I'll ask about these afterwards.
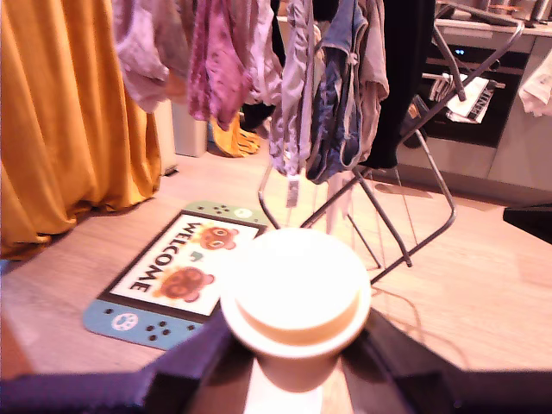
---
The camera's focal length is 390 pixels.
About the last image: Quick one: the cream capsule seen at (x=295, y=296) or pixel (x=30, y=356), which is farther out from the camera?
Pixel (x=30, y=356)

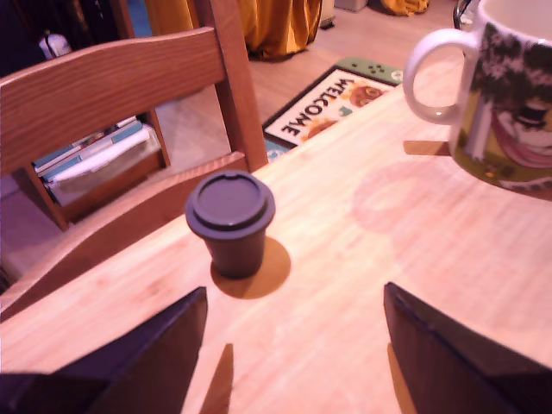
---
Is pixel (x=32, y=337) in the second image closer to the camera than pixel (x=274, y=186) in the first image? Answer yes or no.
Yes

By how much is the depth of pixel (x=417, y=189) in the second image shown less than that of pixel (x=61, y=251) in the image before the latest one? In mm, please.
1294 millimetres

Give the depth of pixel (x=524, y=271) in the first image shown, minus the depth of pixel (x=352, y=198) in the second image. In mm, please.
1369 millimetres

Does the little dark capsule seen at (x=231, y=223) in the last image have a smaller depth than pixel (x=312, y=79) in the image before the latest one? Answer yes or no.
Yes

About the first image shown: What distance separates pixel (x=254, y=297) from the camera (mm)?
88 millimetres

